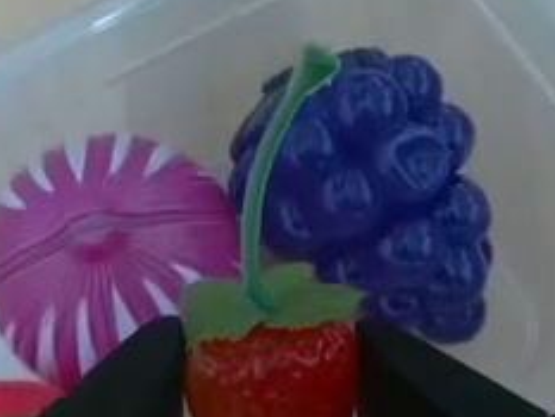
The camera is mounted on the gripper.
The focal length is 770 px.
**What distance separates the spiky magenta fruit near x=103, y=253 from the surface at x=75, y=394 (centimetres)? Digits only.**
6.4

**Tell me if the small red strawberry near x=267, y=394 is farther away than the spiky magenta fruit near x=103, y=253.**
no

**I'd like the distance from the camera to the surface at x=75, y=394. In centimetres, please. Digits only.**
7.7

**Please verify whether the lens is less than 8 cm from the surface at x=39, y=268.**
no

